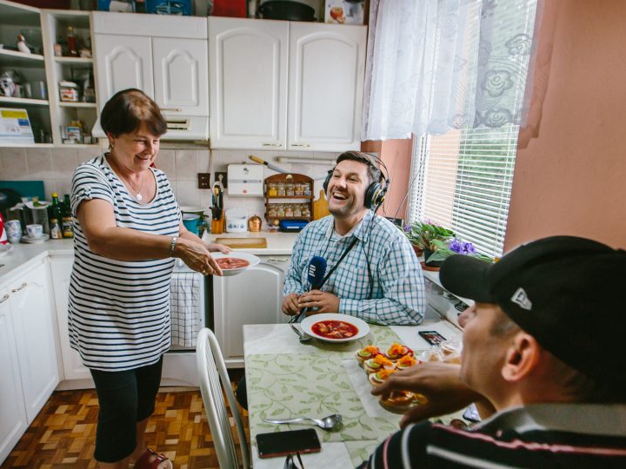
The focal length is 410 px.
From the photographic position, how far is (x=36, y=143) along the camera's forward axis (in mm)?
2638

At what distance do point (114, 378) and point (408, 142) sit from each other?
213 centimetres

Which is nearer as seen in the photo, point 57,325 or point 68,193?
point 57,325

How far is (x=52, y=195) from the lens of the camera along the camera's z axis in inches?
108

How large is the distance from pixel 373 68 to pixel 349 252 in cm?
140

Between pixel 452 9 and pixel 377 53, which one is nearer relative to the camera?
pixel 452 9

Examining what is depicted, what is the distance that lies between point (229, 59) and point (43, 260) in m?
1.59

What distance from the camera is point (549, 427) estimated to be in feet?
1.50

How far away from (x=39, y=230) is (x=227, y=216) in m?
1.11

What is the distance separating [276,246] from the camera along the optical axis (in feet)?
8.91

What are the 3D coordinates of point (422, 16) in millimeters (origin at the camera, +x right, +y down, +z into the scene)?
(496, -988, 1839)

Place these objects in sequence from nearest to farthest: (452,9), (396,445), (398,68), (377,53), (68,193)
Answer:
1. (396,445)
2. (452,9)
3. (398,68)
4. (377,53)
5. (68,193)

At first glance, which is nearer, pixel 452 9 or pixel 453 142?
pixel 452 9

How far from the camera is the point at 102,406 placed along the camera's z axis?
1587 mm

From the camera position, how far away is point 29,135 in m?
2.60

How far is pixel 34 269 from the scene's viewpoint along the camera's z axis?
228 centimetres

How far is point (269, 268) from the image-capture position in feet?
8.70

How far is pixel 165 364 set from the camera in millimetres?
2584

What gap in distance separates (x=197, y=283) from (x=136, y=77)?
131 cm

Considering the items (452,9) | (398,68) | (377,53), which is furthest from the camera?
(377,53)

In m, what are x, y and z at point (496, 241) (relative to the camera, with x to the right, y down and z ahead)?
(0.82, 0.03, 1.79)

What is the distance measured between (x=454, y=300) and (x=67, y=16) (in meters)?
2.73

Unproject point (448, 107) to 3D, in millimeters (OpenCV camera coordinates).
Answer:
(509, -477, 1518)
